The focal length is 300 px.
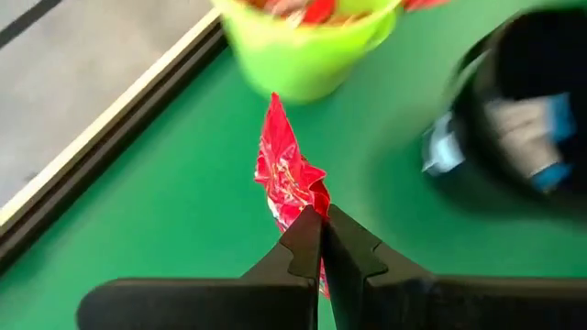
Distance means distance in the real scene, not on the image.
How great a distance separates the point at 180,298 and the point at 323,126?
0.262 metres

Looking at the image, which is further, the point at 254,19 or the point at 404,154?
the point at 404,154

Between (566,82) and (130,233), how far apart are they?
379mm

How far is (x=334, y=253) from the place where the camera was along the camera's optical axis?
0.081 meters

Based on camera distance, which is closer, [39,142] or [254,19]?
[254,19]

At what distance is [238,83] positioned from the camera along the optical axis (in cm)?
29.5

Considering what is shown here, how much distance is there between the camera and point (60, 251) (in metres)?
0.243

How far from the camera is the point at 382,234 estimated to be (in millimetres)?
260

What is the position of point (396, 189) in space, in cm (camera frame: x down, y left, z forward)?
(2.0, -9.3, 27.2)

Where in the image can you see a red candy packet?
(288, 177)

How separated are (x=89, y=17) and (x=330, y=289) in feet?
5.616

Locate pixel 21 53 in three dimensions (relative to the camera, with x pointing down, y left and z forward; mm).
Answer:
(-489, 1171, 1258)

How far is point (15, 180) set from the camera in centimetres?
110.4

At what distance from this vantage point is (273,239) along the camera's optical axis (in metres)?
0.255

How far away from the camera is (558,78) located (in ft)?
0.783

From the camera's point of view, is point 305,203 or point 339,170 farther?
point 339,170

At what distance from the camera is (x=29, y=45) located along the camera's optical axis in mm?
1272

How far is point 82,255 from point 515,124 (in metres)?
0.371
